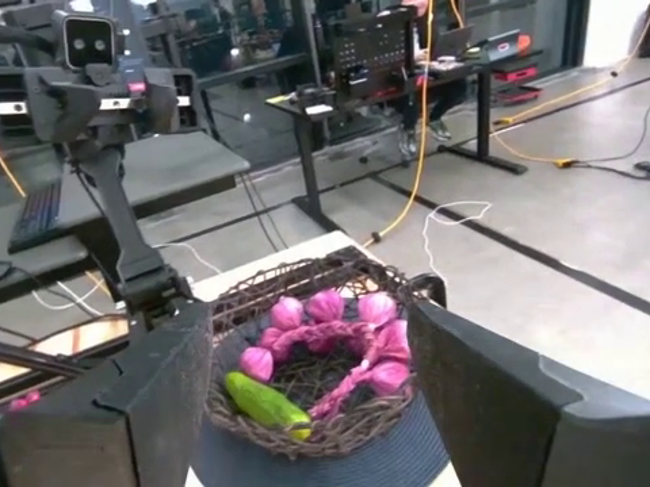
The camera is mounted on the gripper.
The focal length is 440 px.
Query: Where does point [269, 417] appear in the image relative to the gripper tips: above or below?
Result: Point [269, 417] appears below the gripper tips in the image.
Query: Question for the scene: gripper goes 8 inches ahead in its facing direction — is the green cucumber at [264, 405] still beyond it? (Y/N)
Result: Y
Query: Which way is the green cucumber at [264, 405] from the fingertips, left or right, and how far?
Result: Roughly 2.3 centimeters to the left.
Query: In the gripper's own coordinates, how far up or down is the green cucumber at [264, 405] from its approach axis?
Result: Go 28.8 centimeters down.
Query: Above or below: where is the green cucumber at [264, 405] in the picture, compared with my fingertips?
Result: In the picture, the green cucumber at [264, 405] is below the fingertips.
